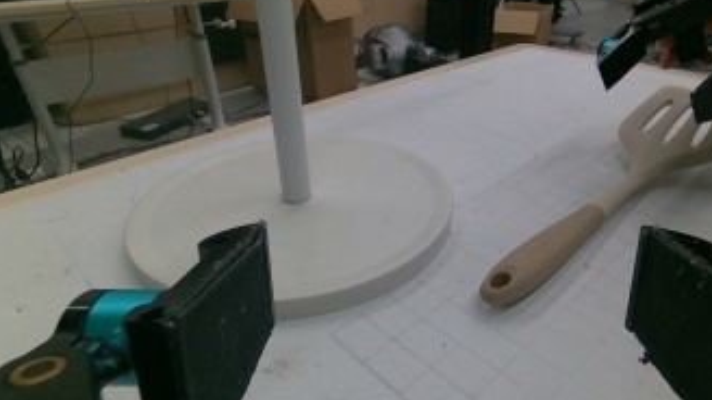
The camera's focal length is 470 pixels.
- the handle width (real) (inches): 0.9
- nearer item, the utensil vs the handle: handle
